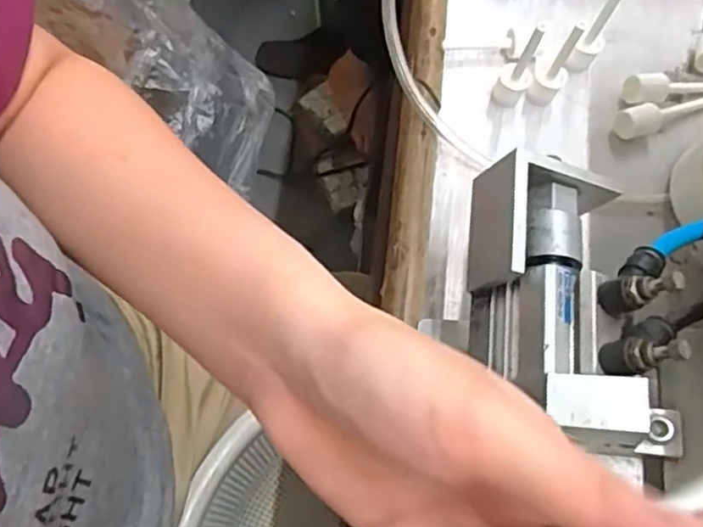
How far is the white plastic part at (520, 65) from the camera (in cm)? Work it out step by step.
Opposite edges: (543, 26), (501, 105)
Physical span ≈ 5.2 cm
Span in the image = sqrt((543 - 501)^2 + (105 - 26)^2) = 89 px
Focal length ≈ 660 px
Distance from the camera = focal length * physical span / span in the image = 660 * 5.2 / 89 = 38.6 cm
